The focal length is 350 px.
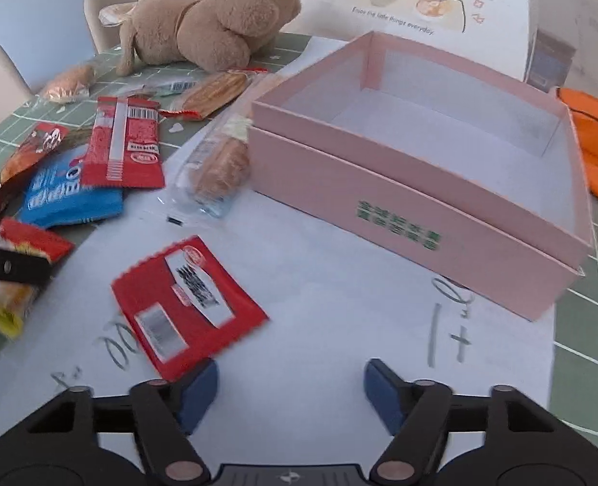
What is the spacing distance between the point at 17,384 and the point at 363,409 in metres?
0.19

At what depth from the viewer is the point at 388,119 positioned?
31.4 centimetres

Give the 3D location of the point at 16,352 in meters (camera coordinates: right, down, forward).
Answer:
(-0.172, 0.061, 0.161)

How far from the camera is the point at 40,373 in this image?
0.15 m

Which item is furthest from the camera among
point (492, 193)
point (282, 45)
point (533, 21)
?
point (282, 45)

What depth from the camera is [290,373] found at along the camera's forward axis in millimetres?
164

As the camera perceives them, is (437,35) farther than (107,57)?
No

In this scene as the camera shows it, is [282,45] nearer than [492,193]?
No

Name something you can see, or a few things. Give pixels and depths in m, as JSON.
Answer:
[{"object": "small red packet", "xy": [187, 303], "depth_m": 0.184}, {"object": "open pink box", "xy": [420, 207], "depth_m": 0.180}]

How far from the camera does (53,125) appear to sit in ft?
0.88

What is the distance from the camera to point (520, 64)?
30.4 cm

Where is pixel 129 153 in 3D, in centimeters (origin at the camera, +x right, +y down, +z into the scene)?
(-13.3, -7.4, 25.6)

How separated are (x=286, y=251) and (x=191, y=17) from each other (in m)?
0.32

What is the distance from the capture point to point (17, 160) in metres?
0.24

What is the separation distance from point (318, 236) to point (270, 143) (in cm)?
6.4

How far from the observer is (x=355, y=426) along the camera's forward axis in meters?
0.15

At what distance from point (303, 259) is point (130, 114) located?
0.718 ft

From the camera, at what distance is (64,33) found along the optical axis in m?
1.47
